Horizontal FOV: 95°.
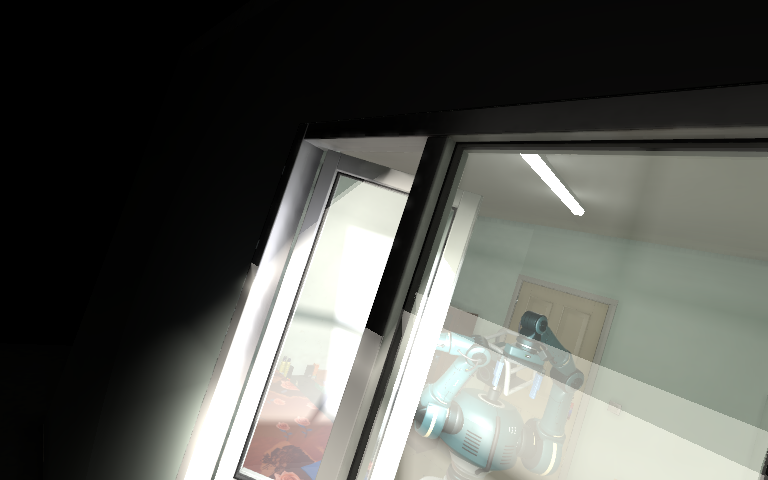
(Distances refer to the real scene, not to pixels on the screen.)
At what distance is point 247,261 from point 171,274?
620mm

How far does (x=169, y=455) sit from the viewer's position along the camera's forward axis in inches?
39.76

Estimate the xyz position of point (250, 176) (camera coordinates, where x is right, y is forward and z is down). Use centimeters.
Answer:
(-43.2, 113.6, -20.6)

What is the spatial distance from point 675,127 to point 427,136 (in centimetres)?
36.3

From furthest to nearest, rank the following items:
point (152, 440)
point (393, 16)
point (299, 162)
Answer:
point (152, 440) > point (299, 162) > point (393, 16)

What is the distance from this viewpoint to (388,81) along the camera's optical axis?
773 mm

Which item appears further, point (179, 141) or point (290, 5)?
point (179, 141)

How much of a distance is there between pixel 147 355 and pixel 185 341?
1.152 feet

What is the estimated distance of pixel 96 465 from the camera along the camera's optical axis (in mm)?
1413

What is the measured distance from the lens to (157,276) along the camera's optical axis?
1519 mm

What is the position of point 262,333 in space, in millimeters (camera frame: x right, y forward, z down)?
(-364, 1050, 280)

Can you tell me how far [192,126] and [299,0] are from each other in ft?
2.932

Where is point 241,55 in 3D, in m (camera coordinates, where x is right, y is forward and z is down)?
(-0.623, 1.533, -0.807)

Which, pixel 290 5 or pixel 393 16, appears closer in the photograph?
pixel 393 16

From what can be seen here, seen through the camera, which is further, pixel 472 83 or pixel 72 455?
pixel 72 455

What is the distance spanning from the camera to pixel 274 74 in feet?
4.016

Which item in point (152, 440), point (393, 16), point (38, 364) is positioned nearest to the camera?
point (393, 16)

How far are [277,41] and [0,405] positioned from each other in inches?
122.21

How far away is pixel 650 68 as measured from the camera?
0.427m

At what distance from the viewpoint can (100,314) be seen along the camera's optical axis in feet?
6.757

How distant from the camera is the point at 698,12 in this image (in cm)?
40.8

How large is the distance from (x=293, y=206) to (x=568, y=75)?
28.46 inches

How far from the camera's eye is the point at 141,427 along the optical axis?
3.945 ft
